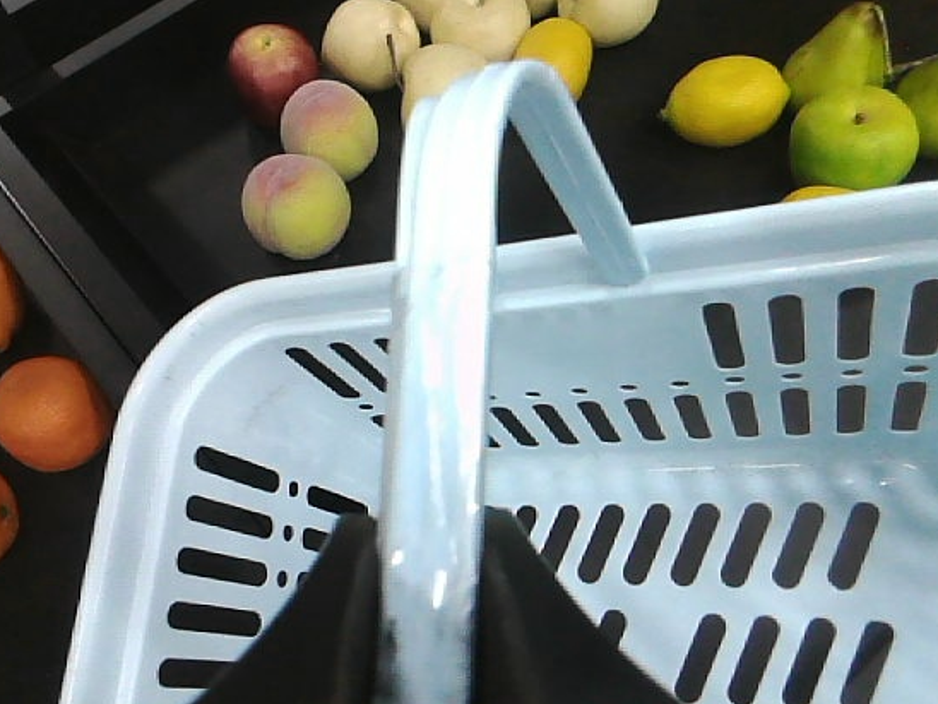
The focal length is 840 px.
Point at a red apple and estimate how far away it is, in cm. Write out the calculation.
Position in the image: (273, 64)
Edges: (243, 93), (301, 34)
Size in pixels = √((301 - 243)² + (93 - 34)²) = 83 px
Physical size ≈ 6.7 cm
Depth = focal length × physical size / size in pixels = 840 × 6.7 / 83 = 67.8 cm
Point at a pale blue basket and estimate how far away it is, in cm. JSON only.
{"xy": [151, 411], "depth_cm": 26.2}
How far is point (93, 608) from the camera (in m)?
0.24
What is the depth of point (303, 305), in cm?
26.2
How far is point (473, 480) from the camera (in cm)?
10.8
